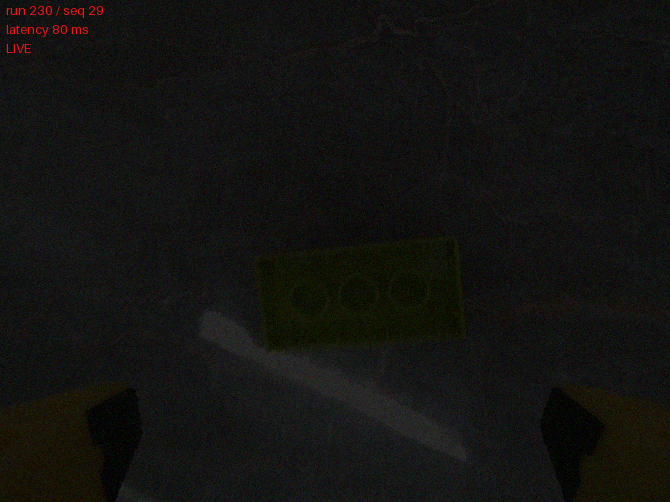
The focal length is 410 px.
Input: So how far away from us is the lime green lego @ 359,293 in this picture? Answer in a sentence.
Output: Measured from the camera, the lime green lego @ 359,293 is 13.3 cm away.
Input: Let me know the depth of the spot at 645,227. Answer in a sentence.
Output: The spot at 645,227 has a depth from the camera of 13.0 cm.
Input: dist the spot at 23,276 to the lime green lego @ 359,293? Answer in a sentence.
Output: A straight line from the spot at 23,276 to the lime green lego @ 359,293 would be 13.0 cm long.
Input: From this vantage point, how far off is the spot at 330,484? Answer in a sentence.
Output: From the look of it, the spot at 330,484 is 15.1 cm from the camera.
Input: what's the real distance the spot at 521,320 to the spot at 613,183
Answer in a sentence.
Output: The spot at 613,183 lies at a distance from the spot at 521,320 of about 5.3 cm.
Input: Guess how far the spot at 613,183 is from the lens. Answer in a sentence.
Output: From where the picture was taken, the spot at 613,183 is about 12.9 cm away.
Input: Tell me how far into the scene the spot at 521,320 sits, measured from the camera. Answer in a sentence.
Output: Seen from the camera, the spot at 521,320 lies at a depth of 13.7 cm.
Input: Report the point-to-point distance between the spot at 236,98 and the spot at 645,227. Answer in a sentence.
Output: The distance separating the spot at 236,98 and the spot at 645,227 is roughly 14.1 cm.
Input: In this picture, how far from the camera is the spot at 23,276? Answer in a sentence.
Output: The camera's distance to the spot at 23,276 comes out to 15.5 cm.
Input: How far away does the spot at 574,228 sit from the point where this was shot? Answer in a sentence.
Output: Relative to the camera, the spot at 574,228 sits at a depth of 13.2 cm.
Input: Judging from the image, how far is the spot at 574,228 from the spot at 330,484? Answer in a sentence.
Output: The straight-line distance between the spot at 574,228 and the spot at 330,484 is 12.5 cm.
